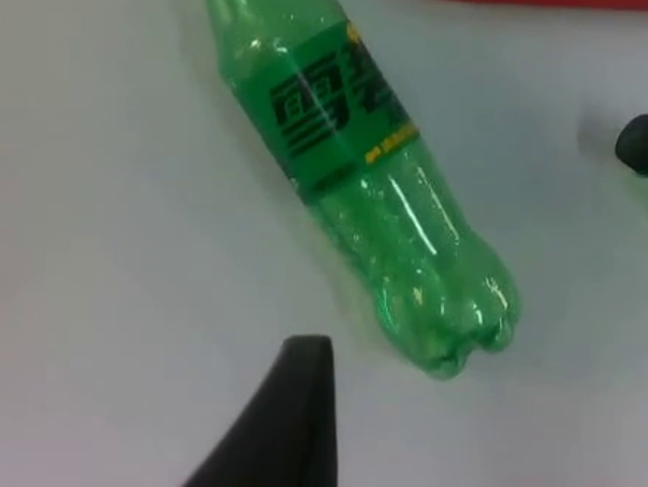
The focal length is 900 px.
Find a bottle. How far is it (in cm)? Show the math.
Location: (296, 64)
Opposite edges: (277, 158), (388, 87)
Apparent size = √((388 − 277)² + (158 − 87)²) = 132 px
Actual size ≈ 5.7 cm
Depth = focal length × actual size ÷ apparent size = 900 × 5.7 ÷ 132 = 38.9 cm
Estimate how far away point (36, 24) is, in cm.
38.8
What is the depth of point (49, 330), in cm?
36.4
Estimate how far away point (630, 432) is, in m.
0.470
